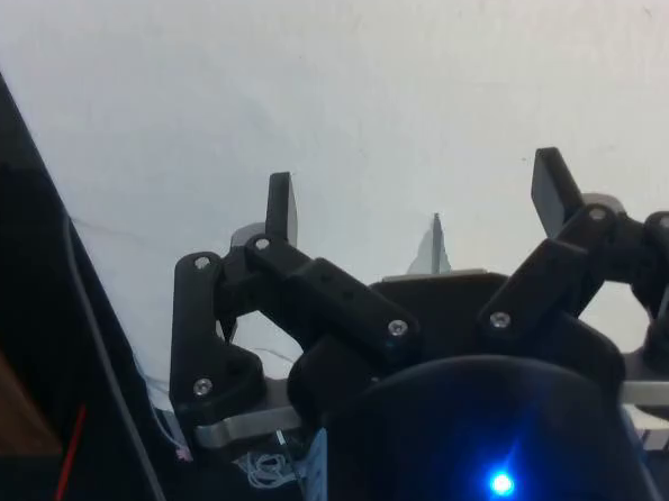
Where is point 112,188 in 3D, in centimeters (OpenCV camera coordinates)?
(-22.2, -6.2, 68.8)

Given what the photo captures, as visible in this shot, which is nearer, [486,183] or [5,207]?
[486,183]

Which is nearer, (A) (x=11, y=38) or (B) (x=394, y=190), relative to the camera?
(A) (x=11, y=38)

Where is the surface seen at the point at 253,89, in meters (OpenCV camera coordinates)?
(-0.071, -0.141, 0.604)

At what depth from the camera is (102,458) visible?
134.4cm

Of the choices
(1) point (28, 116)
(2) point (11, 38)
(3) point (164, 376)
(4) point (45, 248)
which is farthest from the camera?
(4) point (45, 248)

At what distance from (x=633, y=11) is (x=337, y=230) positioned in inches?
13.23

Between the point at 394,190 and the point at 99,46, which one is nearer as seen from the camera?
the point at 99,46

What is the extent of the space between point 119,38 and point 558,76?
0.369 m

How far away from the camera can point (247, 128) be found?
0.633 metres

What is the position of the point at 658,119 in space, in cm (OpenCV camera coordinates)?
(29.0, -11.7, 62.3)

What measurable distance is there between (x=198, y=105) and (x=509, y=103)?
27.6cm

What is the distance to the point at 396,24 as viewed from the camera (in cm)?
55.9

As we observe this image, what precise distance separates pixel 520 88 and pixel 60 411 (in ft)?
3.609

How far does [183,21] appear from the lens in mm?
560

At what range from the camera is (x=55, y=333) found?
1372 millimetres

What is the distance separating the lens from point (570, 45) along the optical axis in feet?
1.876

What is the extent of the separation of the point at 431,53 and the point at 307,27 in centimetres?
10.5

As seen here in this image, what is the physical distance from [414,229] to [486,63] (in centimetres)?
20.0

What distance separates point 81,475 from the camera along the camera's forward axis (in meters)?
1.336

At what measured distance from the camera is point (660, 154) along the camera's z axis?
650mm

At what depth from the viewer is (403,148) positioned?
2.127 ft

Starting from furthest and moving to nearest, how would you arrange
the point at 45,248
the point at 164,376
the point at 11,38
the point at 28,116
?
the point at 45,248 → the point at 164,376 → the point at 28,116 → the point at 11,38
